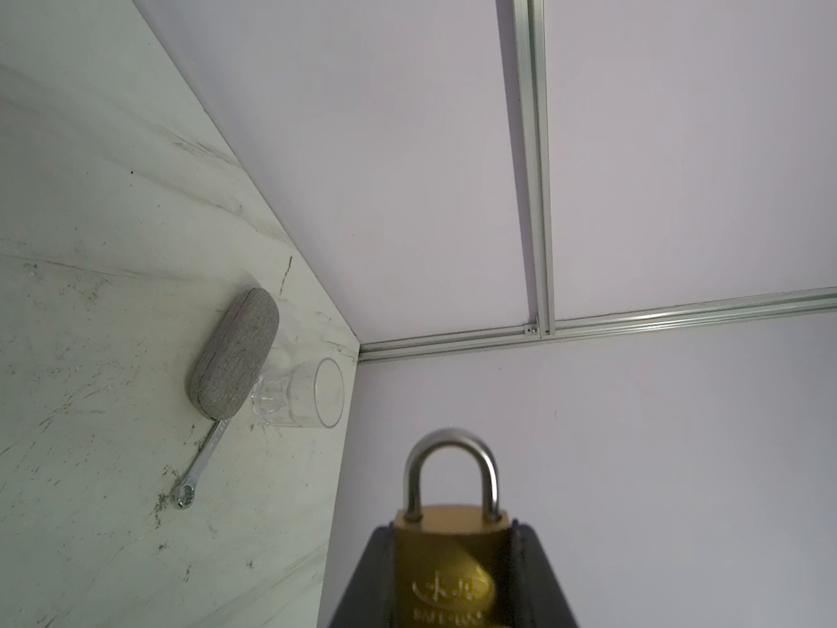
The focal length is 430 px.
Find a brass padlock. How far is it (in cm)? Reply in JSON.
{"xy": [451, 539], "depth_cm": 8.1}
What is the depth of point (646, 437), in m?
0.747
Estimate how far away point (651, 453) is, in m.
0.733
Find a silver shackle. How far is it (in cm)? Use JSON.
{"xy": [485, 462], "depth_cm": 9.3}
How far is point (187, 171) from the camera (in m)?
0.476
